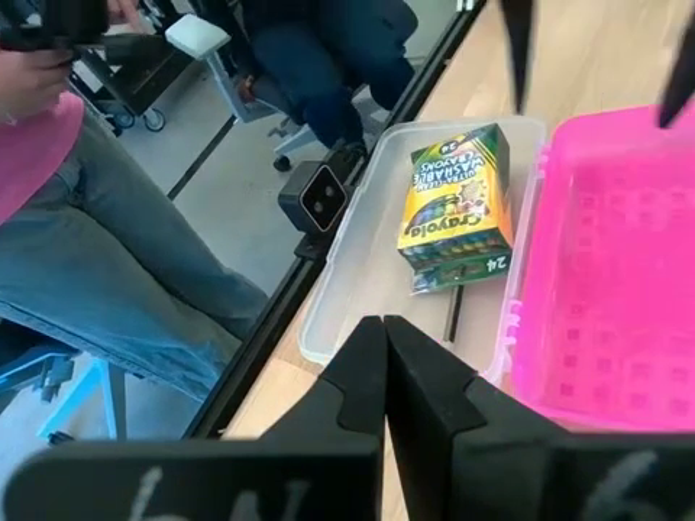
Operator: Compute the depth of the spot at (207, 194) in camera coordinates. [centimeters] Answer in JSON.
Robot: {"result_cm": 201.5}
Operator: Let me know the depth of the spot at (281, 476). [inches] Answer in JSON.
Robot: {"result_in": 1.4}
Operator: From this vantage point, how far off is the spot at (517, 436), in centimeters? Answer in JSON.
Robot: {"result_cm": 5.8}
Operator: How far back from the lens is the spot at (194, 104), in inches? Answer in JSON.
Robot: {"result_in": 102.0}
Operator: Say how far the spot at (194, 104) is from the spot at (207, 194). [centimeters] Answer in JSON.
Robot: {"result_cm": 85.5}
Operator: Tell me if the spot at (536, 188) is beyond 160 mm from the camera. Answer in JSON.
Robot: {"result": true}
